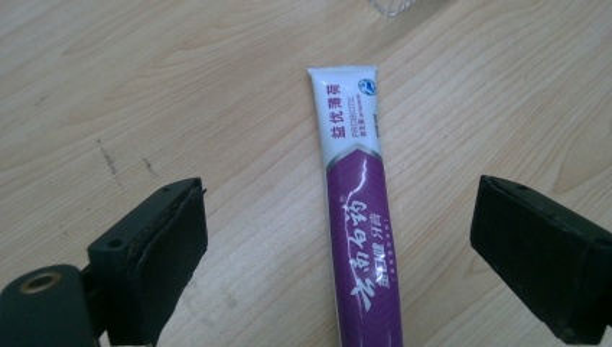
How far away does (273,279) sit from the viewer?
0.178 meters

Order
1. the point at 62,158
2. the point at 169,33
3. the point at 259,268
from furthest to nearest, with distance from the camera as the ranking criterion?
the point at 169,33, the point at 62,158, the point at 259,268

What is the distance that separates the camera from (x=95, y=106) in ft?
0.716

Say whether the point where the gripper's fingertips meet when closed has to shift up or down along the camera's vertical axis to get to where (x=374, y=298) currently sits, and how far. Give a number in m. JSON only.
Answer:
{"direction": "down", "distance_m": 0.053}

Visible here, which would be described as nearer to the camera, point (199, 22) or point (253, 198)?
point (253, 198)

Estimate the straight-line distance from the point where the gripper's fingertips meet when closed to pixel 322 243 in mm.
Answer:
77

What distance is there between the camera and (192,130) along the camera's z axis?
20.9 centimetres

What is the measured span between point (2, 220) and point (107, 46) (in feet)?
0.448

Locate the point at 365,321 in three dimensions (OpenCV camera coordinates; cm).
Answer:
(2.8, 7.0, 14.7)

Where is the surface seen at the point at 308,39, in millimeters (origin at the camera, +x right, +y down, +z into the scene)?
(1, -96, 225)

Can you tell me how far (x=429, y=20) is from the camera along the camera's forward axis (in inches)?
8.78

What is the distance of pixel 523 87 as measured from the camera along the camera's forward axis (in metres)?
0.205

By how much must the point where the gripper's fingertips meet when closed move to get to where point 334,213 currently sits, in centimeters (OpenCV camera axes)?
(0.5, 1.4, 5.7)

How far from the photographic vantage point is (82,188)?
201 mm

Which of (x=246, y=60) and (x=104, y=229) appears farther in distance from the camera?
(x=246, y=60)

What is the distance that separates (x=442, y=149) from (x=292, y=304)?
0.130 meters

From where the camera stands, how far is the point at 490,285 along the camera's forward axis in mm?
171

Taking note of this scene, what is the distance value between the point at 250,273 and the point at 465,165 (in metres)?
0.145

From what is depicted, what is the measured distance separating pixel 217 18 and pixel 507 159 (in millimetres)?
224

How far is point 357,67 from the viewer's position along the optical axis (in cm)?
20.9

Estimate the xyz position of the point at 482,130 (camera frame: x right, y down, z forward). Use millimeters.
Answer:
(112, -27, 198)

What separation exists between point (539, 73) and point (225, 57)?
0.703ft

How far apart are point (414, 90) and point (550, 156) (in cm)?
9.2

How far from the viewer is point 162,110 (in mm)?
214

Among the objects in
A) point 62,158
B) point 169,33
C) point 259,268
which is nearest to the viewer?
point 259,268

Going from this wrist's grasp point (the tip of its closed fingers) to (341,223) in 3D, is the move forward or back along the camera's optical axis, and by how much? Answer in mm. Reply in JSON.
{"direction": "forward", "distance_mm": 53}
